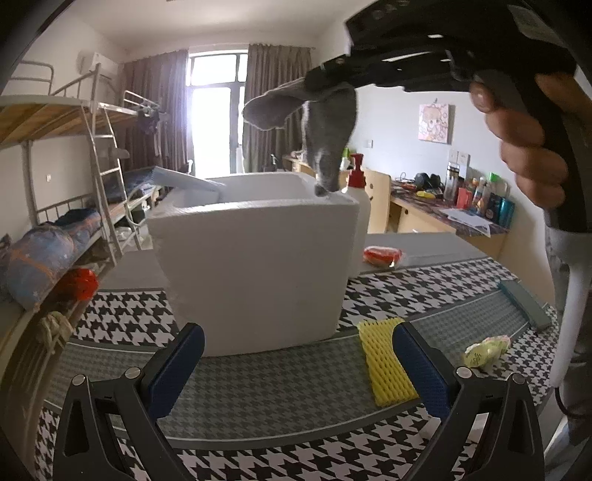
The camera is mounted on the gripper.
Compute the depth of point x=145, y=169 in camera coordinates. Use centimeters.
It's roughly 271.9 centimeters from the lens.
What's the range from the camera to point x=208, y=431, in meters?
The depth is 0.142 meters.
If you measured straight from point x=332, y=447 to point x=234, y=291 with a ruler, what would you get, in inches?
Approximately 6.2 inches.
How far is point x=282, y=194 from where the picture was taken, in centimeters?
30.6 centimeters, roughly.
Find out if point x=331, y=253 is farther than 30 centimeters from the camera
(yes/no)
no
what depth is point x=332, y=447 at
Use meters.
0.138 meters or so.
